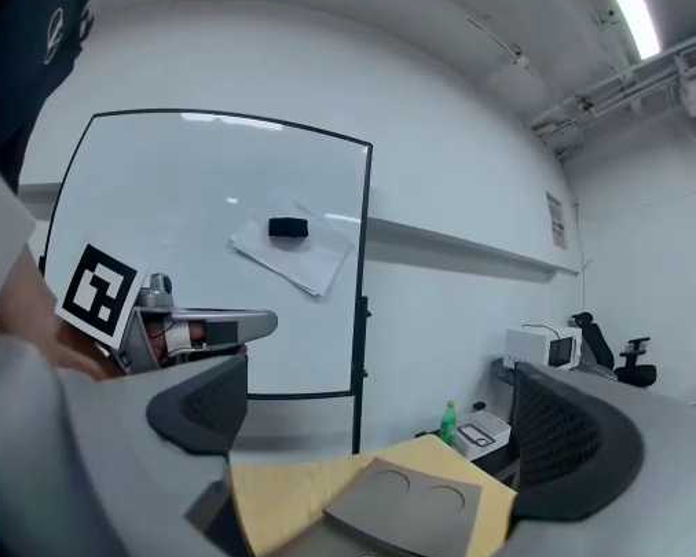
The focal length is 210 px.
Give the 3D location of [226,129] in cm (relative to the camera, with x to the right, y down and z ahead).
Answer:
(-42.9, -49.3, 57.1)

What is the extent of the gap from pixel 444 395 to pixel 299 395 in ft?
3.199

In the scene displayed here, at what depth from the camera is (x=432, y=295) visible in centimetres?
112.1

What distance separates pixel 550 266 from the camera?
1.396m

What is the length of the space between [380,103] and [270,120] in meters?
0.694

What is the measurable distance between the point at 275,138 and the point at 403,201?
0.605 metres

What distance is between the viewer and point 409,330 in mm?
1065

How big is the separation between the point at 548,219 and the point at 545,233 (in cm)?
20.4

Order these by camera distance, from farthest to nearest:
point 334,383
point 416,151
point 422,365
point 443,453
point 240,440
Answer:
point 422,365
point 416,151
point 240,440
point 334,383
point 443,453

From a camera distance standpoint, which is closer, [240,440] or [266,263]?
[266,263]

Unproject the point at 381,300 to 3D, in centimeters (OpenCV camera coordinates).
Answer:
(16.8, 11.2, 103.1)

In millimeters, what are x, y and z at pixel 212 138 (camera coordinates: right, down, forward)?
(-466, -455, 557)

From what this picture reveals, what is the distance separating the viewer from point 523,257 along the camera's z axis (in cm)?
123.8

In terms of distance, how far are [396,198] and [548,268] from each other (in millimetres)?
1874

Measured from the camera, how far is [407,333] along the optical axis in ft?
3.488

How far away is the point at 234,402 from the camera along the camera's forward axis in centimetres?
9.7

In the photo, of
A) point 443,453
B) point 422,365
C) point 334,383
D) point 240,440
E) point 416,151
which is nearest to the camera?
point 443,453

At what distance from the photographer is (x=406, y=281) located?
1.080m

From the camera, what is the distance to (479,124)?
1.183m

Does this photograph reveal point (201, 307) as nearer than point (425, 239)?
Yes

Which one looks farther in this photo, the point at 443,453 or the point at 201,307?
the point at 201,307

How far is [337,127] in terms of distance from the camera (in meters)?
0.852

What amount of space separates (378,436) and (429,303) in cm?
80.6
